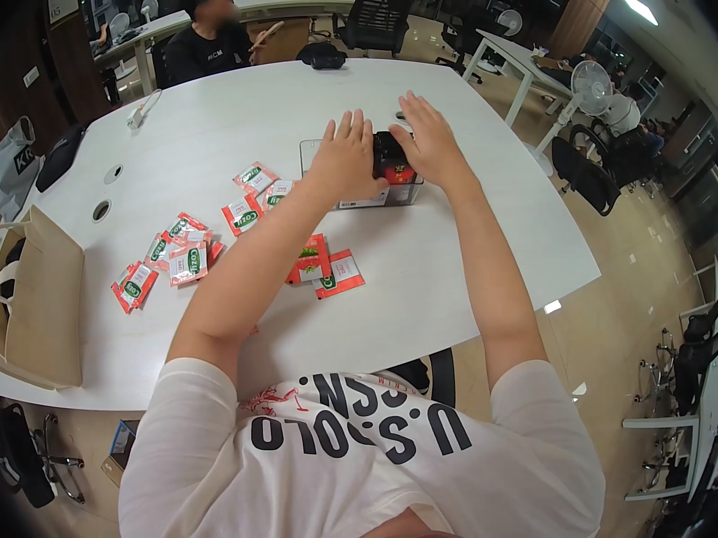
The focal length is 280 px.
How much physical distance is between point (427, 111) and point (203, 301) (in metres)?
0.417

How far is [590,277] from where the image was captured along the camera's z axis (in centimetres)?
51.7

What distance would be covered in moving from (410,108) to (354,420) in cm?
45.0

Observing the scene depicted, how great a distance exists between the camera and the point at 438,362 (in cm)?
51.9

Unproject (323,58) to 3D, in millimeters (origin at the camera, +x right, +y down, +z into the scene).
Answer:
(-117, -668, 678)

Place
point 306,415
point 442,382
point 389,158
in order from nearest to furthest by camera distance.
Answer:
point 306,415, point 389,158, point 442,382

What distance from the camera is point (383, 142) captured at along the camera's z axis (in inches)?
16.97

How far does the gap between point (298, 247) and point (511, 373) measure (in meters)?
0.302

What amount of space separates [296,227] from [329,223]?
17.7 centimetres

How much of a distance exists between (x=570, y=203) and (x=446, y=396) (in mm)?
1729

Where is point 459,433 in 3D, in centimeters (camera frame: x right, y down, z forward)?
(10.5, 17.4, 23.7)

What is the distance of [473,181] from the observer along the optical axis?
0.359m

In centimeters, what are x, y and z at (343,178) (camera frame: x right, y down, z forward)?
(-2.0, -11.3, 33.1)

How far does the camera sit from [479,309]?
1.221 feet

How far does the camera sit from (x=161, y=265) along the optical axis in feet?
1.253

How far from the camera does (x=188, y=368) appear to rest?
220 mm

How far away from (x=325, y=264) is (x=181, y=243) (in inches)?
9.99

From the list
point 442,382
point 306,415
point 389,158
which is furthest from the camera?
point 442,382

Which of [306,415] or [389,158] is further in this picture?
[389,158]

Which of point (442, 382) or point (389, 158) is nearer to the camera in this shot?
point (389, 158)

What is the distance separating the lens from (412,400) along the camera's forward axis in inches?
11.53

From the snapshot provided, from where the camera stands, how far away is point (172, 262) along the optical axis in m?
0.376
